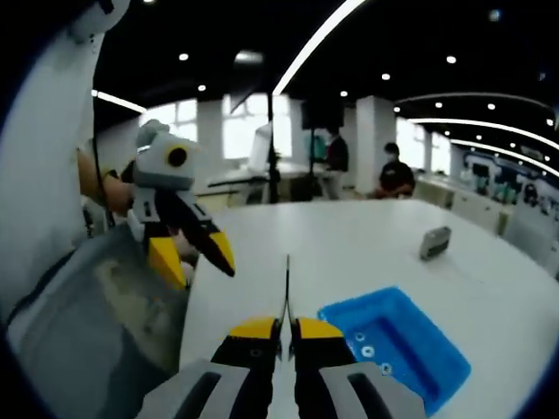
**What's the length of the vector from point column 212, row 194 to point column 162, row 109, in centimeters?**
245.1 cm.

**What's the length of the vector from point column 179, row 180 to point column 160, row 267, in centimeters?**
10.8 cm.

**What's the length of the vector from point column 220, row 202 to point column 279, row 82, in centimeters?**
269.7 cm.

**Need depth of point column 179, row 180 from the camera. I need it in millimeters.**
196 mm.

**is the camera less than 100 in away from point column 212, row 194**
No.

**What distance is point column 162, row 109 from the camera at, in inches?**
130.2 in.

